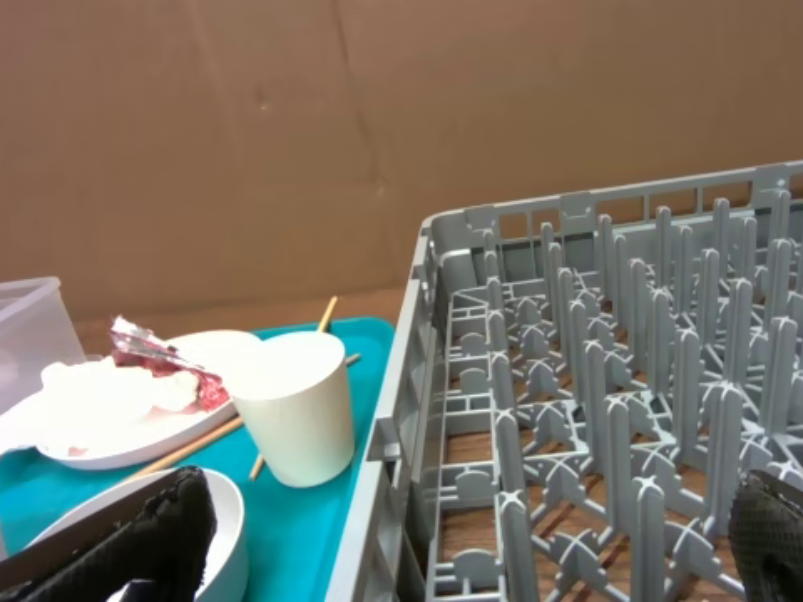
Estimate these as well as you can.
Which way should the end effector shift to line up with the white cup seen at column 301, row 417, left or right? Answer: left
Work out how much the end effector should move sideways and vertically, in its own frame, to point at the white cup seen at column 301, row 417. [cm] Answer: left 10.2, down 12.9
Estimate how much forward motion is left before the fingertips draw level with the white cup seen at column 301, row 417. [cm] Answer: 19.5
